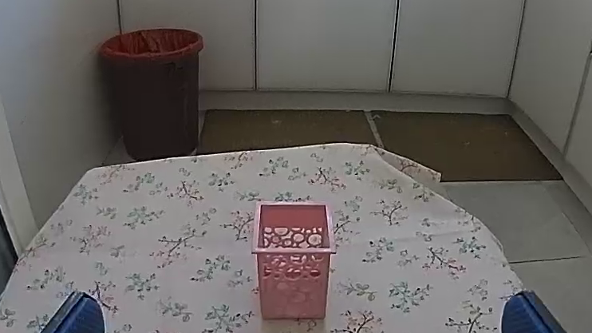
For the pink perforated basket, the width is 70mm.
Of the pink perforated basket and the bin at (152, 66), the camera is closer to the pink perforated basket.
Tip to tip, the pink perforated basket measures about 121mm.
